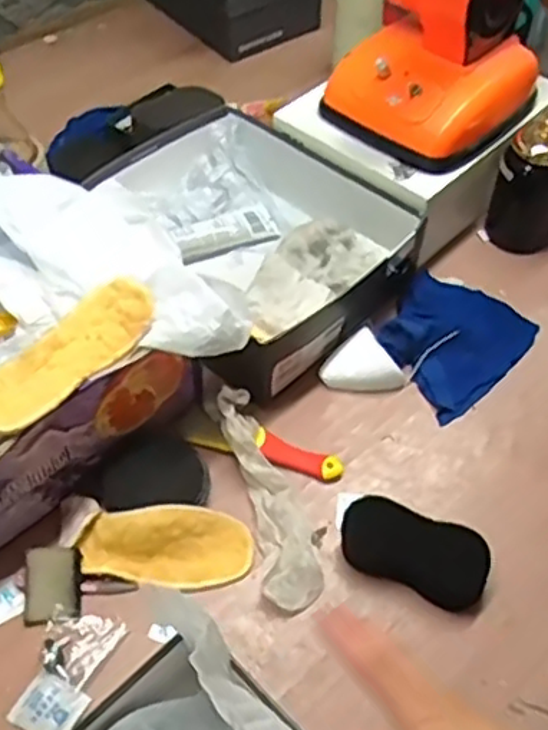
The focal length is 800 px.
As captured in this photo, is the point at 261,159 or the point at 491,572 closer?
the point at 491,572

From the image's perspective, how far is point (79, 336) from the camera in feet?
2.174

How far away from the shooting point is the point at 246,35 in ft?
3.796

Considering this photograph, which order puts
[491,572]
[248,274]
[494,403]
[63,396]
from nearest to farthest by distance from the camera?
[63,396] < [491,572] < [494,403] < [248,274]

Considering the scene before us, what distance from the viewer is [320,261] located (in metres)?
0.883

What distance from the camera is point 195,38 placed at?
3.986 feet

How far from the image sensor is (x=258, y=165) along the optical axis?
98.9cm

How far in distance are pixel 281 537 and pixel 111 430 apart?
0.177 meters

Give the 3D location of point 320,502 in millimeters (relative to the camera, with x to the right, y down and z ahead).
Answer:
(43, 128, 743)

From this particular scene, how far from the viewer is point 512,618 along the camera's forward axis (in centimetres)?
68.0

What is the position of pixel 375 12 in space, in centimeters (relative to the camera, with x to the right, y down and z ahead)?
(13.4, -46.8, 106.4)

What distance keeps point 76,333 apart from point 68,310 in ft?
0.099

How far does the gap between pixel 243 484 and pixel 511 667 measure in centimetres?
27.7

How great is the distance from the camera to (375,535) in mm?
697

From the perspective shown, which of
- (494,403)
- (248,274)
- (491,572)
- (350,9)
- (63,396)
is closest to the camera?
(63,396)

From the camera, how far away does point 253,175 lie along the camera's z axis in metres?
0.995

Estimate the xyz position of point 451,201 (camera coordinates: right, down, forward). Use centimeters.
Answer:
(19.2, -17.7, 86.6)

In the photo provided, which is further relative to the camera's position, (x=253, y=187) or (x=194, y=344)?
(x=253, y=187)

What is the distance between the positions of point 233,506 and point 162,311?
0.194m

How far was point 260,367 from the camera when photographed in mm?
761

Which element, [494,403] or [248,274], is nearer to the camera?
[494,403]

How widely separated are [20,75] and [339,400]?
0.768 metres

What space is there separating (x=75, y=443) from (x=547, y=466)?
0.447 m
